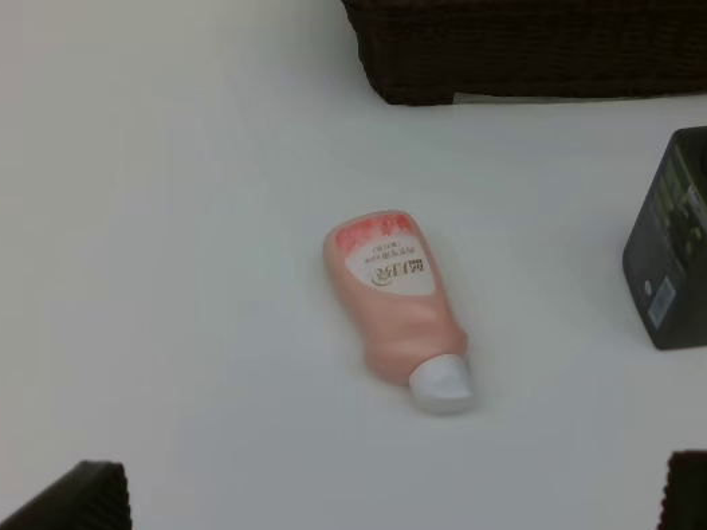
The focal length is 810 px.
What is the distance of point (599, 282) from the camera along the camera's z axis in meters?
0.445

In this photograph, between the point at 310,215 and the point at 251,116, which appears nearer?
the point at 310,215

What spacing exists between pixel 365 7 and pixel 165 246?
17.2 centimetres

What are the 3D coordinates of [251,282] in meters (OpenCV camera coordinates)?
(-0.055, 0.010, 0.444)

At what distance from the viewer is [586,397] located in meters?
0.400

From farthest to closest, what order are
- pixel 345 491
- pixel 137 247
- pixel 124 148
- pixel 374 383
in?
pixel 124 148
pixel 137 247
pixel 374 383
pixel 345 491

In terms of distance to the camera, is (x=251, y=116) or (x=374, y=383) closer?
(x=374, y=383)

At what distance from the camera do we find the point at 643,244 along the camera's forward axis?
0.416 m

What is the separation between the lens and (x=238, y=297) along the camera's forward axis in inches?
17.22

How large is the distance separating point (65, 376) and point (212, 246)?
0.343 feet

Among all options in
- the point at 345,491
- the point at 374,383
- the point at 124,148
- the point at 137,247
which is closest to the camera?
the point at 345,491

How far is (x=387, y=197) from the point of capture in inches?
18.98

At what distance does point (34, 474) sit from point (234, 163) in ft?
0.695

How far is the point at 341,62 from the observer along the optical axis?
1.819 feet

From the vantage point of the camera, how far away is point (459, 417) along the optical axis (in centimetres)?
39.3

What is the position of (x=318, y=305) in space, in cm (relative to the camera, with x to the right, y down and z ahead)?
(-1.9, 2.2, 43.5)

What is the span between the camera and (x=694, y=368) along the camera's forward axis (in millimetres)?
411

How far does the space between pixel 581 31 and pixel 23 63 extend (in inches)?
14.01

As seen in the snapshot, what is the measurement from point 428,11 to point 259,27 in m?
0.161

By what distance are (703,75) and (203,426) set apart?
37.4 cm

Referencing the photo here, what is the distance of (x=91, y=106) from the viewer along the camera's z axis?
20.67 inches

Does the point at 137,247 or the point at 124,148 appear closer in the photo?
the point at 137,247

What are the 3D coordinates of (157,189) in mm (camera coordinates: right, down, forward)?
(-115, -44, 483)
